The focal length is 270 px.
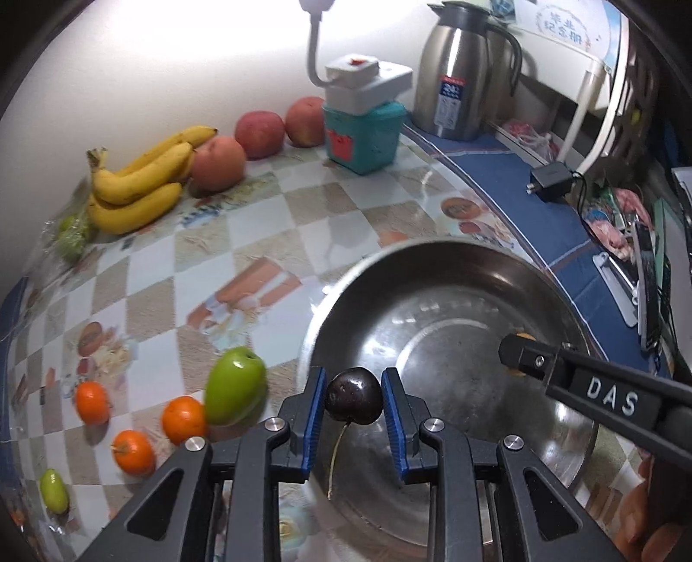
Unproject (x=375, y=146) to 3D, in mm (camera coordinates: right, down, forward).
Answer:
(29, -184, 269)

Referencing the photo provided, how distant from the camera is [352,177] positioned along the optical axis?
0.297 metres

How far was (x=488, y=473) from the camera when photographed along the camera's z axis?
6.0cm

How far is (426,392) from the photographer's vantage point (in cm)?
17.7

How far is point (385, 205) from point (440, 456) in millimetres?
253

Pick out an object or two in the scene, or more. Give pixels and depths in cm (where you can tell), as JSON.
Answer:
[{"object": "steel bowl", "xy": [562, 298], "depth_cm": 17.8}, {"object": "steel thermos", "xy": [454, 73]}, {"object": "dark cherry", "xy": [352, 399], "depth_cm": 10.9}, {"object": "black charger", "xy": [552, 179], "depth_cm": 27.4}, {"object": "smaller green fruit", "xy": [54, 490]}, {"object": "teal box", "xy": [363, 129], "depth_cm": 24.4}]

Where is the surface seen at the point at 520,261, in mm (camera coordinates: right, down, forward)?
(148, -38, 196)

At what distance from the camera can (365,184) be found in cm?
28.8

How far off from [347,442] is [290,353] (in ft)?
0.250

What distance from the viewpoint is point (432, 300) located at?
213 mm

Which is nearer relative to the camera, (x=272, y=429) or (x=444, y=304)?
(x=272, y=429)

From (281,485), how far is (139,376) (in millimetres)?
154

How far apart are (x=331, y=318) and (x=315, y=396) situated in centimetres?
8.1

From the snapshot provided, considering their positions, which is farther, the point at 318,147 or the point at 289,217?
the point at 318,147

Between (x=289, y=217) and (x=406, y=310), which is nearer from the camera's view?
(x=406, y=310)

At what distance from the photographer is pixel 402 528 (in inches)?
4.41

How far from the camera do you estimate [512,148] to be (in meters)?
0.391

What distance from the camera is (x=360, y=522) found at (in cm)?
10.8
